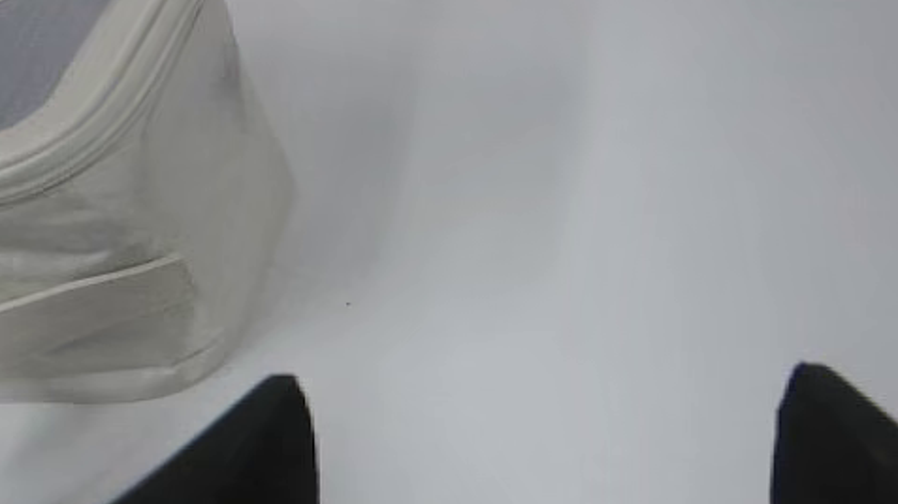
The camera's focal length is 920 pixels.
How far forward, along the gripper's axis, is the bag at pixel (x=87, y=211) from the tips of the jaws, in inches? Tell me briefly.
6.5 inches ahead.
Is the bag at pixel (x=87, y=211) to the gripper's left or to its right? Tell me briefly.
left
